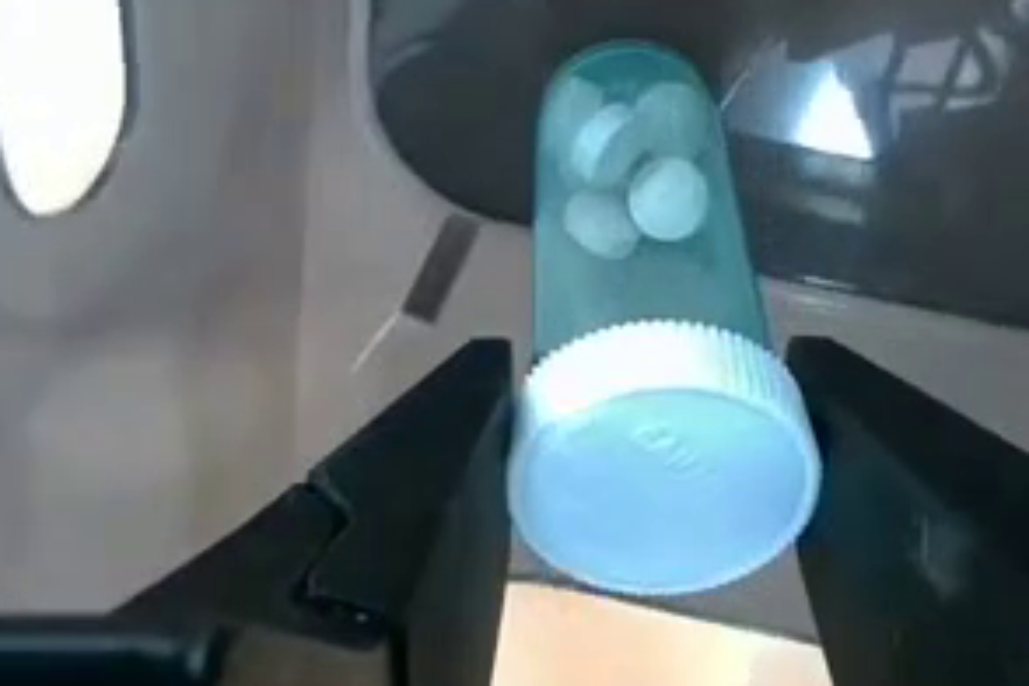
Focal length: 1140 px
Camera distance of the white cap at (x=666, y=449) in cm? Approximately 8.9 centimetres.
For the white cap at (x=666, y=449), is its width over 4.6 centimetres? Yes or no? No.
